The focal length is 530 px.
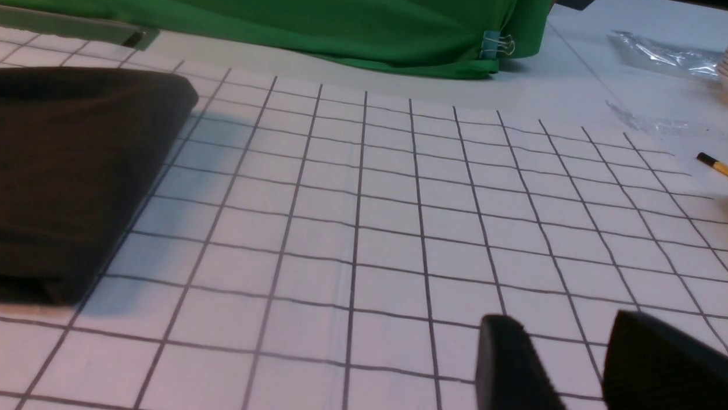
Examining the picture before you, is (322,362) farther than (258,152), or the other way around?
(258,152)

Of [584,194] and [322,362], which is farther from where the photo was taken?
[584,194]

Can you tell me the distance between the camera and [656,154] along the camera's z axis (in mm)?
530

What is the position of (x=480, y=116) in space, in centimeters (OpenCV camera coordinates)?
(12.1, -9.2, 55.1)

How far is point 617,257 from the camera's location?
0.385 meters

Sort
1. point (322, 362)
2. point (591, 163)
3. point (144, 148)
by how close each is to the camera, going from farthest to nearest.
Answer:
point (591, 163) → point (144, 148) → point (322, 362)

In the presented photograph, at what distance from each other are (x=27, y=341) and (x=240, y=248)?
12.0 cm

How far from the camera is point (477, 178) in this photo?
44.6 cm

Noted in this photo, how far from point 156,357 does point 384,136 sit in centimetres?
28.5

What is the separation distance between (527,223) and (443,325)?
144 mm

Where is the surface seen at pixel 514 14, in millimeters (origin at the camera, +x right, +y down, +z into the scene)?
(178, -225, 626)

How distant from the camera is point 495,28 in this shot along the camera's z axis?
0.621 meters

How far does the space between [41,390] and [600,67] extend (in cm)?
73.4

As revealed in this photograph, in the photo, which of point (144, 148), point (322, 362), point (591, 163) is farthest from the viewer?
point (591, 163)

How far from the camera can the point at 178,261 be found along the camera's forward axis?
1.044 ft

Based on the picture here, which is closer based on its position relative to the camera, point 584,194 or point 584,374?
point 584,374

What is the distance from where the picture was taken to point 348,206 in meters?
0.386

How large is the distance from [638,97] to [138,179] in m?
0.587

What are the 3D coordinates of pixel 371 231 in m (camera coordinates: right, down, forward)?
(0.005, 0.018, 0.368)

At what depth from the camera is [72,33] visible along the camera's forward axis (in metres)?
0.567

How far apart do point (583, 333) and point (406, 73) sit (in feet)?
1.301

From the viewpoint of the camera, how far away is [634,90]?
672mm

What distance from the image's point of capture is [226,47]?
1.988 ft
